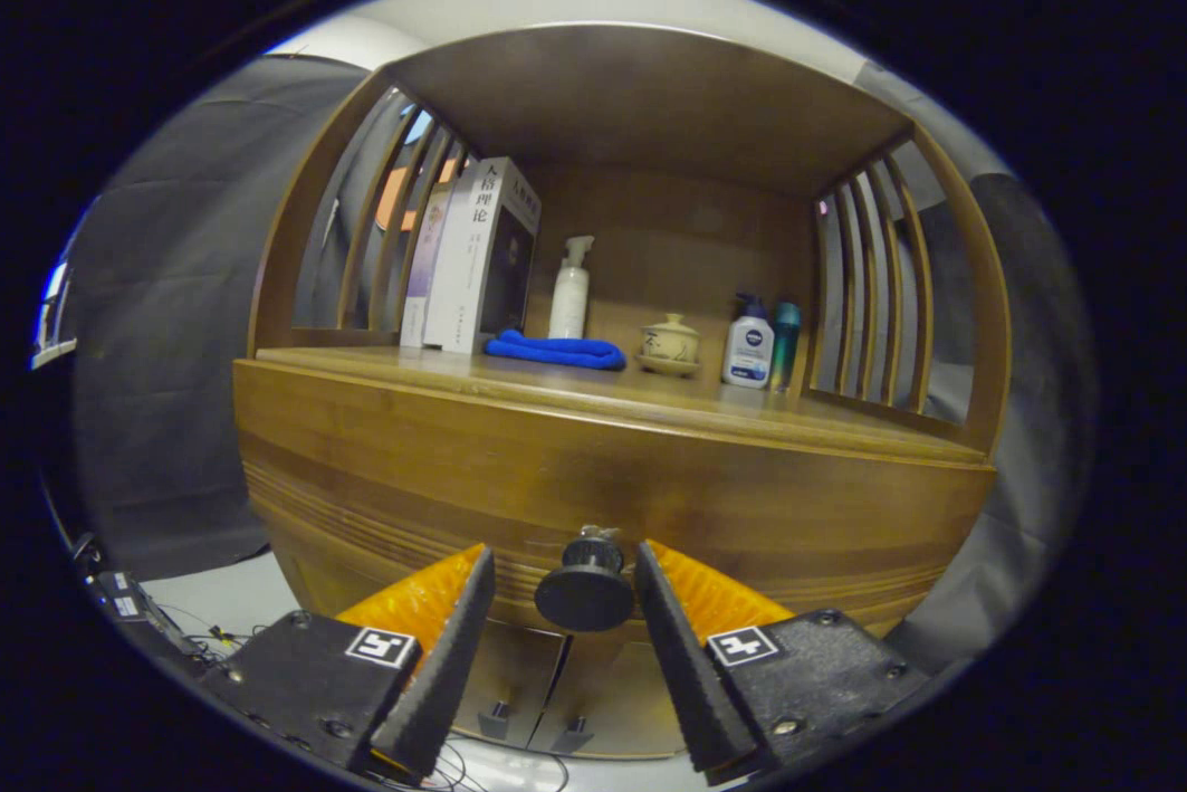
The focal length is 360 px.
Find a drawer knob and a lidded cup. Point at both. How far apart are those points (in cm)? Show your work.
Drawer knob: pixel (585, 585), depth: about 10.7 cm
Lidded cup: pixel (670, 340), depth: about 40.4 cm
Gap across the image: about 19.4 cm
Depth gap = 40.4 - 10.7 = 29.7 cm
Distance = sqrt(gap across the image^2 + depth gap^2) = sqrt(19.4^2 + 29.7^2) = 35.5 cm
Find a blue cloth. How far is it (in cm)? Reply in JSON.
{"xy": [556, 351], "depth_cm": 35.0}
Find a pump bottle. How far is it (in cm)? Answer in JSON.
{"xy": [571, 288], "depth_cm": 44.4}
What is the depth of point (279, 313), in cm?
21.0
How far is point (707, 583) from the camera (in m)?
0.10
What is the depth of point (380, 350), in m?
0.29
